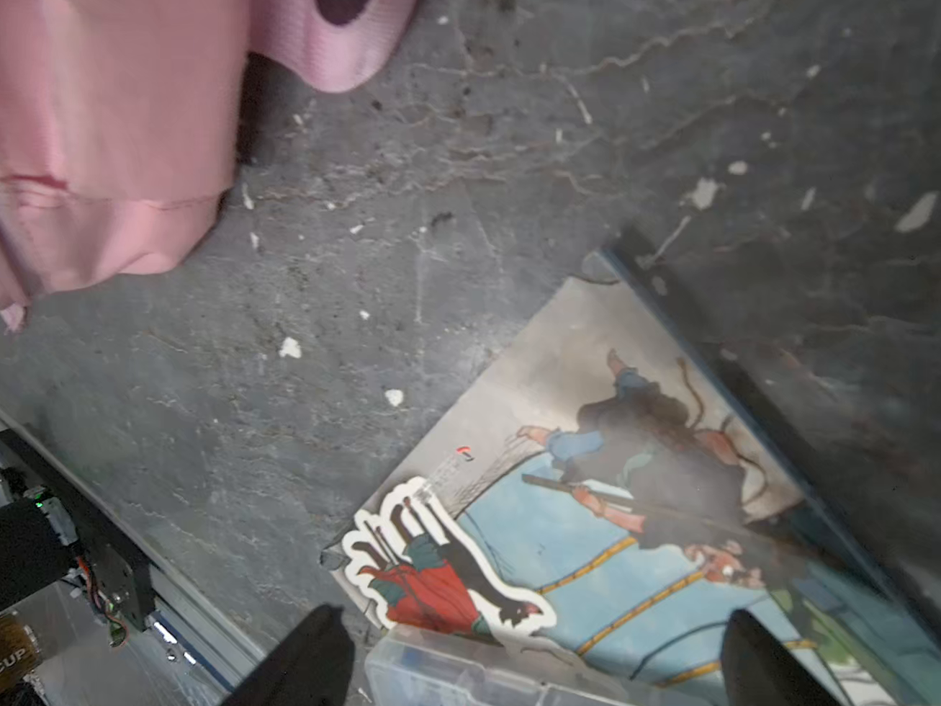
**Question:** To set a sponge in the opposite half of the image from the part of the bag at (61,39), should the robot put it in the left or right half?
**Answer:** right

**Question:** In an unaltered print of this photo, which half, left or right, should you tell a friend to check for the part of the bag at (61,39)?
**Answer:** left

